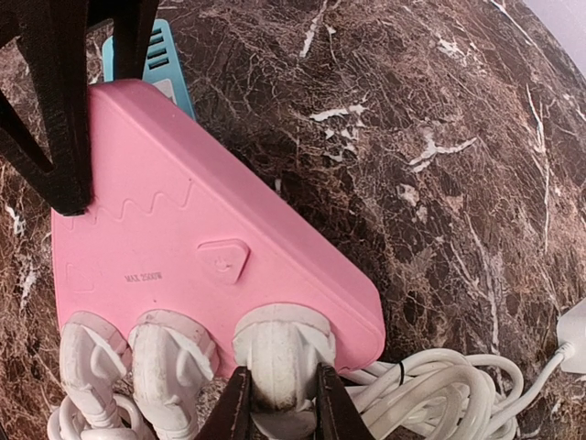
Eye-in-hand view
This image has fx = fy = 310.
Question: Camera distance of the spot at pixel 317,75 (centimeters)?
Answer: 20.4 cm.

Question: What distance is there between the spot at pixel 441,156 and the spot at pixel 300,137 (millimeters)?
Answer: 99 mm.

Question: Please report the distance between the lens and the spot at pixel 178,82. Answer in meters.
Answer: 0.161 m.

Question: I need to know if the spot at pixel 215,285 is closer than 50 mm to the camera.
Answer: No.

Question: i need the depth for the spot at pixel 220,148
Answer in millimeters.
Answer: 96 mm.

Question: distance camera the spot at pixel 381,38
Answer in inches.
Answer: 8.6 in.

